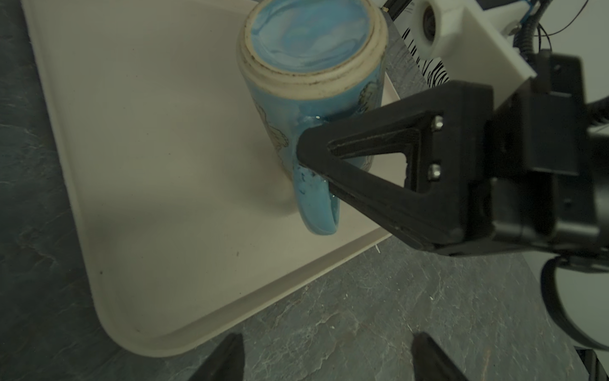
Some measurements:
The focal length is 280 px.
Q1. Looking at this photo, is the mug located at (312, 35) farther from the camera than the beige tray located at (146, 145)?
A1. no

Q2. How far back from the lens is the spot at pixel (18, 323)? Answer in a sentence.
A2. The spot at pixel (18, 323) has a depth from the camera of 0.138 m.

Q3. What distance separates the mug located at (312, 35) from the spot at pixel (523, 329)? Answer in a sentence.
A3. The spot at pixel (523, 329) lies at a distance from the mug located at (312, 35) of about 0.446 m.

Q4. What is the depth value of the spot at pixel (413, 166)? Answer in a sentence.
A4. From where the picture was taken, the spot at pixel (413, 166) is about 0.145 m away.

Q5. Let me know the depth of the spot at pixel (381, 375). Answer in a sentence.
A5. Looking through the camera, the spot at pixel (381, 375) is about 0.223 m away.

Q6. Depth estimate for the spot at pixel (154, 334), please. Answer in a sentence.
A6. The photo places the spot at pixel (154, 334) at a depth of 0.158 m.

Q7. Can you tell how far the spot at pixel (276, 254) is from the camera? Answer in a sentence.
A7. The spot at pixel (276, 254) lies at roughly 0.215 m from the camera.

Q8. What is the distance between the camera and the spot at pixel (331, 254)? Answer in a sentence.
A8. The z-distance from the camera to the spot at pixel (331, 254) is 0.239 m.

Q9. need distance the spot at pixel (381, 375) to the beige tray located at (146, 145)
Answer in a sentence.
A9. Measured point to point, the spot at pixel (381, 375) and the beige tray located at (146, 145) are 0.235 m apart.

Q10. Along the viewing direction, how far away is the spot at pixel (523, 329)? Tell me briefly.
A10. The depth of the spot at pixel (523, 329) is 0.364 m.

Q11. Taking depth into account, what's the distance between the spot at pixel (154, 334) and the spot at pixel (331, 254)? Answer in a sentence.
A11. The direct distance between the spot at pixel (154, 334) and the spot at pixel (331, 254) works out to 0.132 m.

